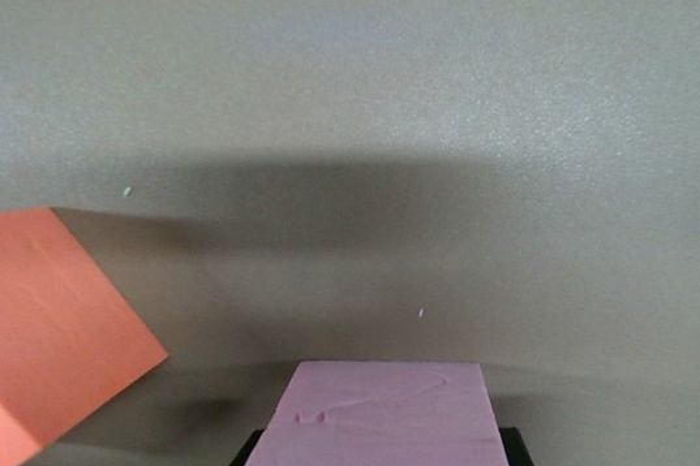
> Is the tool center point of the end effector to the left of the orange block near x=76, y=344?
1: No
2: Yes
1: No
> To steer the gripper away from the orange block near x=76, y=344, which vertical direction in the image is correct?
1: up
2: down
2: down
